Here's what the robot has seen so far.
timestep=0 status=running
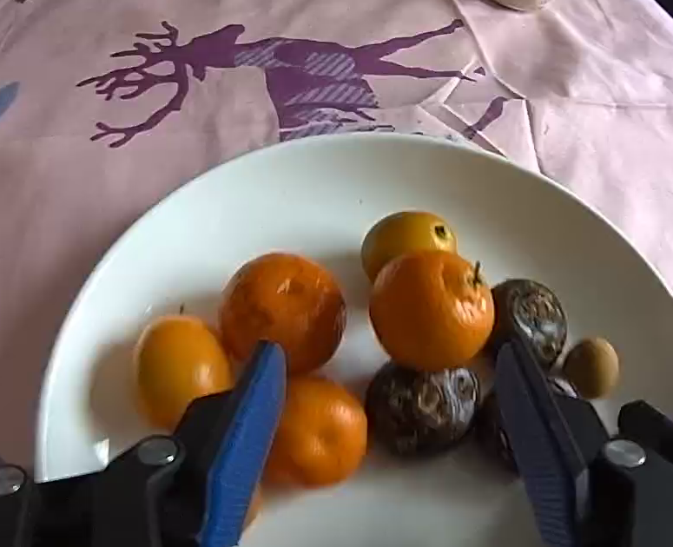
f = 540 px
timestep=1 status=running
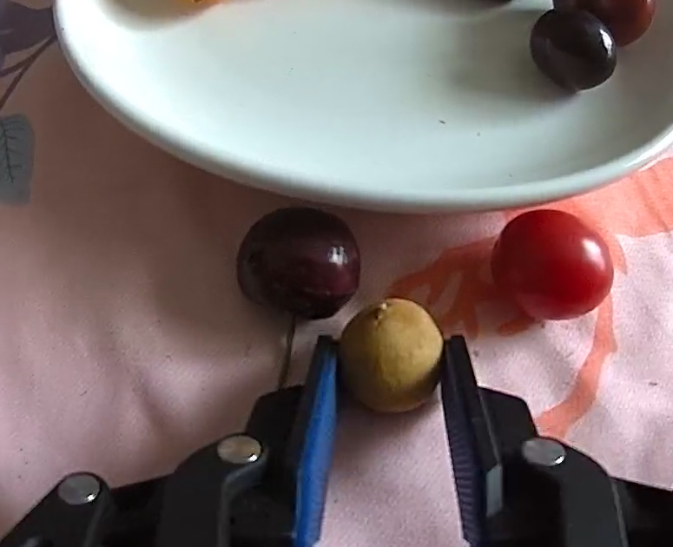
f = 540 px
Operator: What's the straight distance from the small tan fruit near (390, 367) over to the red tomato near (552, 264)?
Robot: roughly 4.7 cm
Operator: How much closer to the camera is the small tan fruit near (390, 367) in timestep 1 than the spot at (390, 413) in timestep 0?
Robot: 6.3 cm
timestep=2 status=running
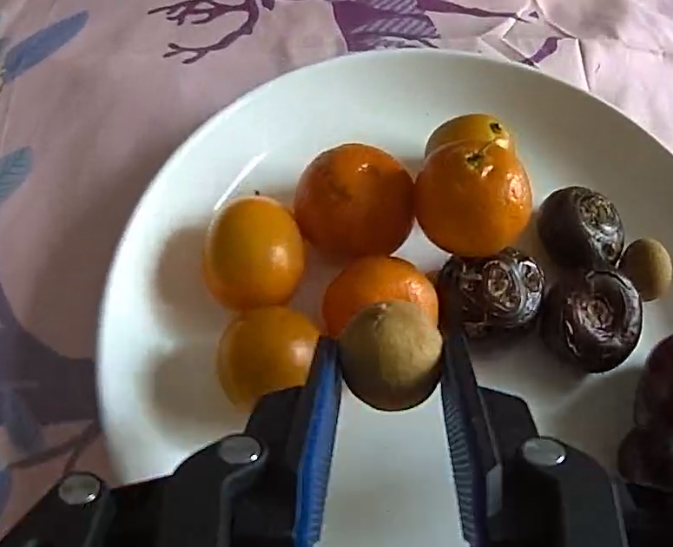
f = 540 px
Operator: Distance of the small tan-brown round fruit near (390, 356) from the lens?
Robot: roughly 11.2 cm
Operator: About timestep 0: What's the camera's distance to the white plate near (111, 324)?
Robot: roughly 18.0 cm
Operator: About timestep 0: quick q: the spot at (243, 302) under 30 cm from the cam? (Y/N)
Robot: Y
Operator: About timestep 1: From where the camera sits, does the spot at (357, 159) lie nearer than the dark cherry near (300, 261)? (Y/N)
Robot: N
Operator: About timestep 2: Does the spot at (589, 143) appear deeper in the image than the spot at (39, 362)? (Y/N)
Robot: Y
